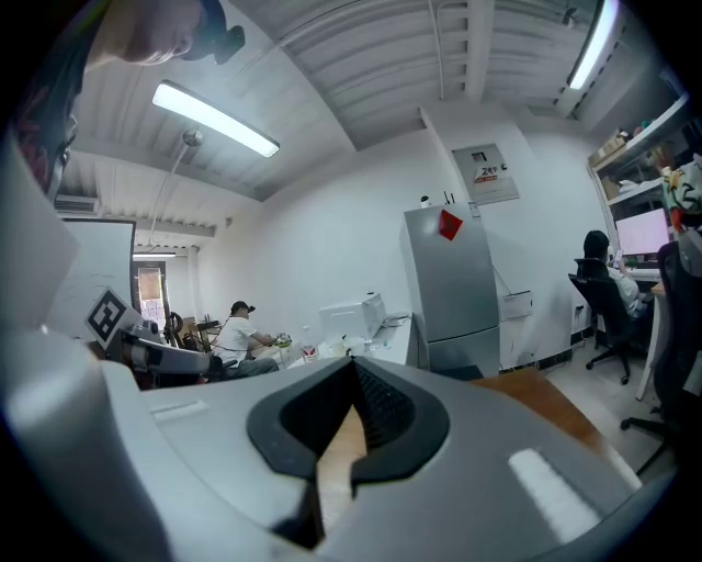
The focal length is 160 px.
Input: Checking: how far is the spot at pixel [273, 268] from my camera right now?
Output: approximately 224 centimeters
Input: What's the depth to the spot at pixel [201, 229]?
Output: approximately 273 centimeters
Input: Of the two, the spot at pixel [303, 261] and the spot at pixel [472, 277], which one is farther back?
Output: the spot at pixel [303, 261]
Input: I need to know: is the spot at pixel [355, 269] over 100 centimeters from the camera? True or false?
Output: true
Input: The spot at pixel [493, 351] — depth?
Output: approximately 85 centimeters
